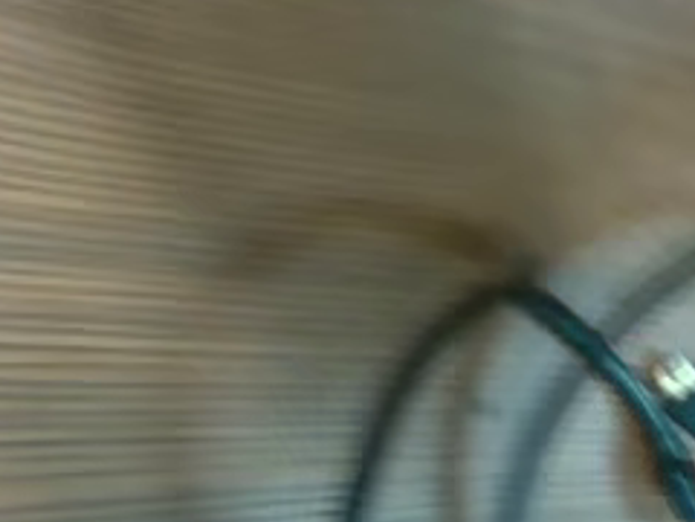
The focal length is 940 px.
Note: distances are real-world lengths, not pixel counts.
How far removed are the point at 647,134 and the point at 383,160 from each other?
6.7cm

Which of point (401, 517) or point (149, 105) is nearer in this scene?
point (149, 105)

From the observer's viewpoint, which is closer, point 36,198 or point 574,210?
point 36,198

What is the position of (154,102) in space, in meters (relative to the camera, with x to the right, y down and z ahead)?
(-0.031, -0.025, 0.153)

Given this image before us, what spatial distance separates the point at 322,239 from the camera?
0.173m

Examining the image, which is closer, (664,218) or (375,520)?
(375,520)

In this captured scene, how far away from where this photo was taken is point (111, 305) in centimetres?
15.7

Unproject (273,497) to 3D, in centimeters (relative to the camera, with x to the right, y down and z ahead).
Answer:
(-1.4, 4.6, 18.1)

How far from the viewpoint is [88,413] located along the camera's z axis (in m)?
0.159

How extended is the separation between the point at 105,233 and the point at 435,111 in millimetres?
66

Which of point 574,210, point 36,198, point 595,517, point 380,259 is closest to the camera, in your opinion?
point 36,198

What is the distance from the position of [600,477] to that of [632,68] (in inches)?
3.83

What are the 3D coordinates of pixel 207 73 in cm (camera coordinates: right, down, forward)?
(-2.3, -3.0, 15.6)

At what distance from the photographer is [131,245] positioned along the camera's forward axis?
0.156 m

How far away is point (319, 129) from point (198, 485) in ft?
0.225

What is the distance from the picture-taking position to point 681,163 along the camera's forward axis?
215mm

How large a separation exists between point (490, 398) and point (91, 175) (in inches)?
3.90

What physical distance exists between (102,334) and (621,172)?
0.381 ft

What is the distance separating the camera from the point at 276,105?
163 millimetres

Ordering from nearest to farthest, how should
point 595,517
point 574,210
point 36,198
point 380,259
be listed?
point 36,198 < point 380,259 < point 574,210 < point 595,517

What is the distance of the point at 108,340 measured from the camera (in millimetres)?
158

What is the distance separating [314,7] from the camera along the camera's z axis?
0.163 m

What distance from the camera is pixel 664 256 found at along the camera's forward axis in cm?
21.9
